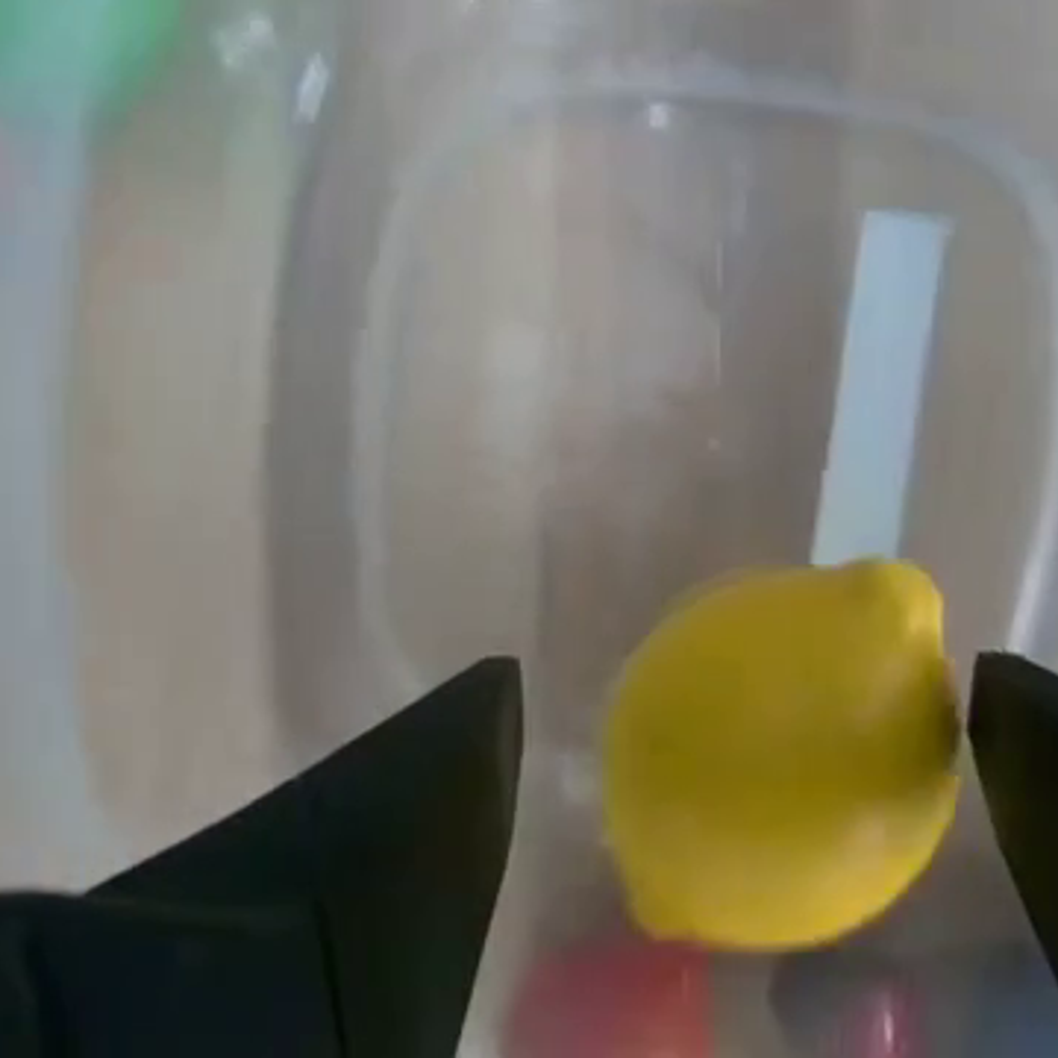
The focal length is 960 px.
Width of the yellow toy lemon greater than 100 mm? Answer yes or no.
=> No.
